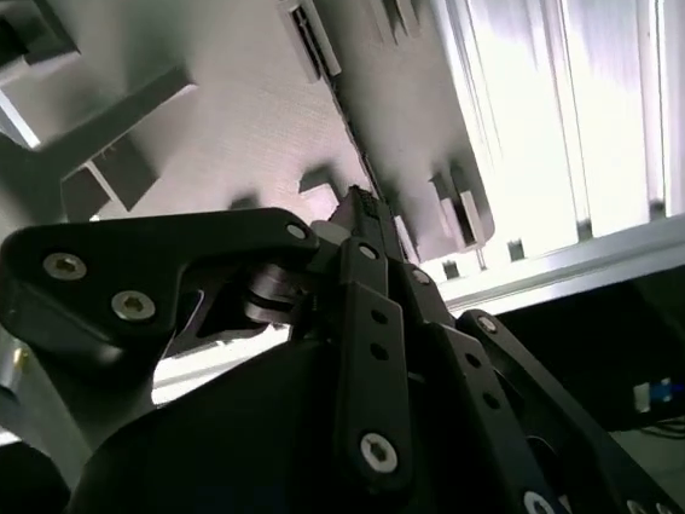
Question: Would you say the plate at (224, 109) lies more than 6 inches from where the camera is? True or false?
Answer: true

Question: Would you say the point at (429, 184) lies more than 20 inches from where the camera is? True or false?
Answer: false

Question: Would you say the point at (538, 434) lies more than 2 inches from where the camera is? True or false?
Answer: true

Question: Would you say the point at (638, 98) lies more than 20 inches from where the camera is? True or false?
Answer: false

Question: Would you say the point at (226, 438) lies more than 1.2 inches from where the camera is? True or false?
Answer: true

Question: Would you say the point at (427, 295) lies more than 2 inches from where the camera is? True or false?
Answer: true

